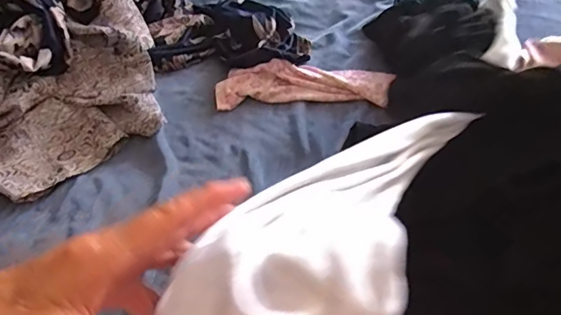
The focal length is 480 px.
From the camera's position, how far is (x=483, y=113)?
16.17 inches

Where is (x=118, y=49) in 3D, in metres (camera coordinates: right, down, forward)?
(-0.198, -0.132, 0.587)

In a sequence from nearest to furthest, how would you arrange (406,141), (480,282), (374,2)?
(406,141)
(480,282)
(374,2)

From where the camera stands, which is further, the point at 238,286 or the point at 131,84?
the point at 131,84

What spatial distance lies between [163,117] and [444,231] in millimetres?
326

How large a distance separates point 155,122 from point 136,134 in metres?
0.027

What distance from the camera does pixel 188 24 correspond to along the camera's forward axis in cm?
66.9

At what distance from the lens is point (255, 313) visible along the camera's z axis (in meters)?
0.184

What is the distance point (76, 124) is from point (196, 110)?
0.141 meters

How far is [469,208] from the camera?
0.413 metres

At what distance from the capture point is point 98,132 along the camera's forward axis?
54.5 cm

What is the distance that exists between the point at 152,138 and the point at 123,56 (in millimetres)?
124

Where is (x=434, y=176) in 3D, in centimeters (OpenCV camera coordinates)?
(13.8, 1.7, 42.9)

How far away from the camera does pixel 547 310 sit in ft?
1.244

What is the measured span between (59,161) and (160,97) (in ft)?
0.465

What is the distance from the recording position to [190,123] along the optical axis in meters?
0.574

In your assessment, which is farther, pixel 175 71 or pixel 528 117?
pixel 175 71

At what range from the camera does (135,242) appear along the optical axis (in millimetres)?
234

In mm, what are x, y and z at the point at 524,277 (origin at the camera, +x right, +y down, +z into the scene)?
(196, 97, 385)

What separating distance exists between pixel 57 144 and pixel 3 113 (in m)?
0.069

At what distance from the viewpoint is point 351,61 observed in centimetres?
64.6

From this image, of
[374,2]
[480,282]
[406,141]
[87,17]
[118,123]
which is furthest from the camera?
[374,2]

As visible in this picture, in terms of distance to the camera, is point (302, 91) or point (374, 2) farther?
point (374, 2)
